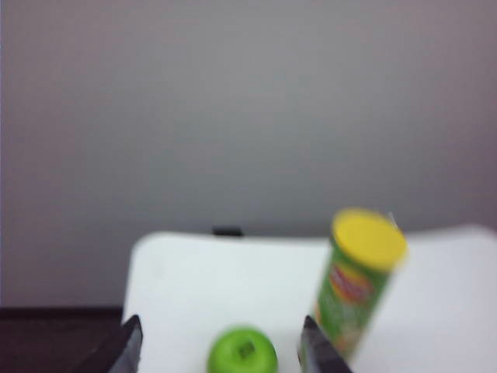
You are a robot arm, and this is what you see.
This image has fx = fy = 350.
TCP advance needed to reach the yellow lid (mm) ... 221
Wrist-cam up/down from the tool axis toward the apple ... down
the yellow lid left/right of gripper ... right
remaining TCP advance to the apple (mm) ... 190
